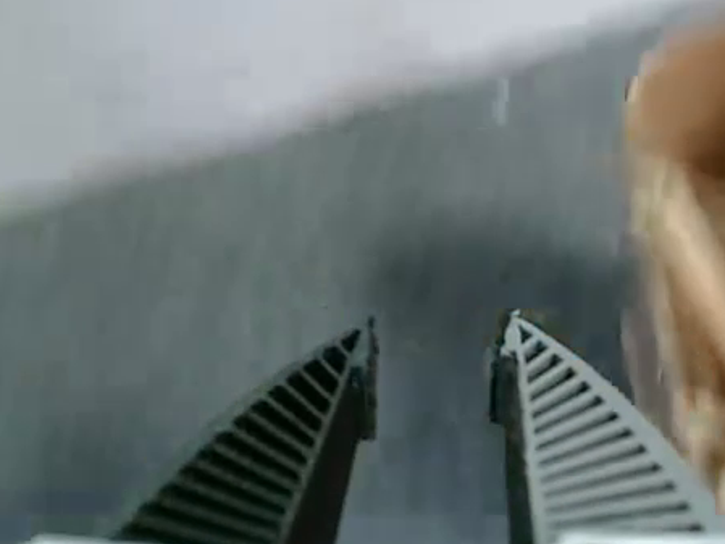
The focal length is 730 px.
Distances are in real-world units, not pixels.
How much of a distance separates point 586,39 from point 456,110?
92 millimetres

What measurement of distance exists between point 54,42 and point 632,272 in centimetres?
34.9

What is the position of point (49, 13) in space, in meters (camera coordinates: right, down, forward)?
(-0.176, -0.146, 0.417)

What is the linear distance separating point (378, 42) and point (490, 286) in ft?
0.672

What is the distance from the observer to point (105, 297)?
44.3 cm

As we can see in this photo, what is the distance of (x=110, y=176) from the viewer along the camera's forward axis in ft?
1.635

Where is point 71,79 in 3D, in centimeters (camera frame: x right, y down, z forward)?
(-17.9, -11.9, 45.7)

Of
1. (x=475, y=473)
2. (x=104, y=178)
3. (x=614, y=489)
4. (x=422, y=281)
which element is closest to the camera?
(x=614, y=489)

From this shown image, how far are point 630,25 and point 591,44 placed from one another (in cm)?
2.7

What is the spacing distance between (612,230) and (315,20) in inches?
9.08

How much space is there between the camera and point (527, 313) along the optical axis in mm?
356

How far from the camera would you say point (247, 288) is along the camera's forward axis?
417mm

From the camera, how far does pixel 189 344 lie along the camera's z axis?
40.8 cm

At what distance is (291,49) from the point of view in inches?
18.70

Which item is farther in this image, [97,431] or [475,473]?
[97,431]

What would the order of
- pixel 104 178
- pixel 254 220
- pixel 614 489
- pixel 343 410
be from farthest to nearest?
pixel 104 178
pixel 254 220
pixel 343 410
pixel 614 489

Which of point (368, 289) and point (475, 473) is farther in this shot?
point (368, 289)

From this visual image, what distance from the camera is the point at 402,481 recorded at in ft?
1.095

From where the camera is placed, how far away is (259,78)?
0.490 meters

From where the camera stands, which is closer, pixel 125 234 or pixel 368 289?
pixel 368 289

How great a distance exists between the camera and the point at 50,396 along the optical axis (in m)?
0.418

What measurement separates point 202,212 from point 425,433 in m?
0.206

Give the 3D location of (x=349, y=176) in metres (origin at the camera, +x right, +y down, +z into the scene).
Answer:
(-0.008, -0.058, 0.440)
